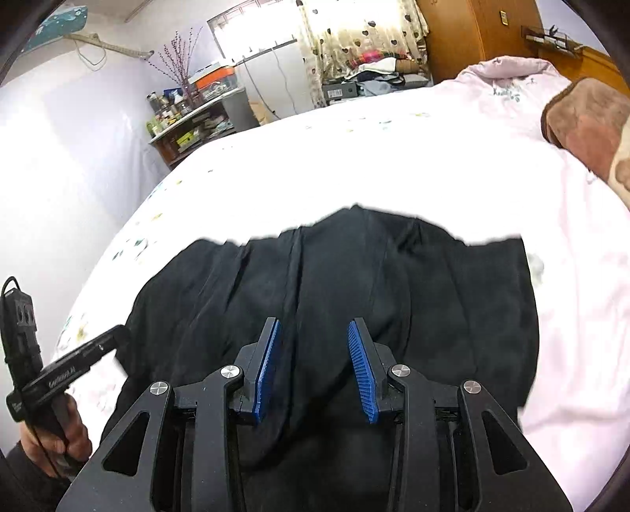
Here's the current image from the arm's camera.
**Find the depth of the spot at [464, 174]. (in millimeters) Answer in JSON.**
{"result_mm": 319}

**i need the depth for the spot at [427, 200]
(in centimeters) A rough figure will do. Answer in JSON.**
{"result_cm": 31}

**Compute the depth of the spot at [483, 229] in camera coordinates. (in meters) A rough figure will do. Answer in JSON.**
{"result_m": 0.24}

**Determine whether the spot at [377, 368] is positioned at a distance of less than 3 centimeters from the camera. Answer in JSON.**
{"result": false}

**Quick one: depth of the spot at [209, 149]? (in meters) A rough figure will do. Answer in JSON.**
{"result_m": 0.92}

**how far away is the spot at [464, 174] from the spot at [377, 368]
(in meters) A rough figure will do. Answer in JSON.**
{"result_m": 0.37}

